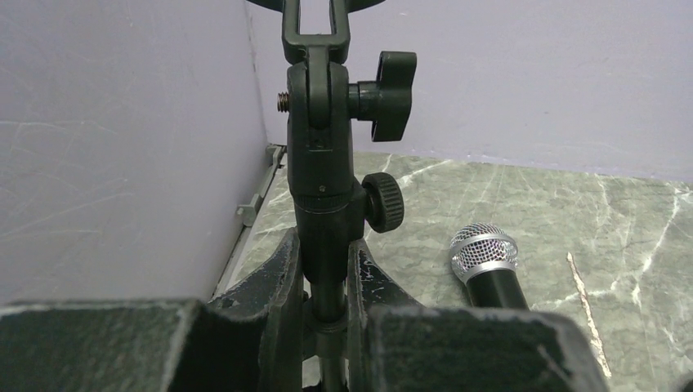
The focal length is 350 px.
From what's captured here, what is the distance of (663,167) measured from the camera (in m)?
0.373

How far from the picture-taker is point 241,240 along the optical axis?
356 millimetres

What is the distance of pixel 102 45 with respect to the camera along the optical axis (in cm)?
16.9

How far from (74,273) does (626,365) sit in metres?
0.342

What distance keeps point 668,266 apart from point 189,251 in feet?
1.302

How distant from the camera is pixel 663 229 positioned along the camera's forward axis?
0.328 m

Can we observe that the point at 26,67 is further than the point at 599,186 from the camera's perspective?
No

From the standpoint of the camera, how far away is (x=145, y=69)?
20.2 centimetres

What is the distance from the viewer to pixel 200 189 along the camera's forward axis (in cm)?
28.2

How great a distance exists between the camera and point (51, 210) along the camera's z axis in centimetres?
15.3

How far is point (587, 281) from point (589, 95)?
0.179 meters

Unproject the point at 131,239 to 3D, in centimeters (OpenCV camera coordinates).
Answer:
(-12.6, 2.4, 20.7)

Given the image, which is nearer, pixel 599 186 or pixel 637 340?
pixel 637 340

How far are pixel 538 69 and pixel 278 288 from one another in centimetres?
34.6

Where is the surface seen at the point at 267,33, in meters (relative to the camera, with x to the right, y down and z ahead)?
(-0.077, -0.162, 0.346)

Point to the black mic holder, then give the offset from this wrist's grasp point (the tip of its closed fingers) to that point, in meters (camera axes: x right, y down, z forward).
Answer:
(320, 155), offset (-0.002, -0.031, -0.037)

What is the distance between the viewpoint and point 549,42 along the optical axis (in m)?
0.314

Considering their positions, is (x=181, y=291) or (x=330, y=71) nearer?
(x=330, y=71)
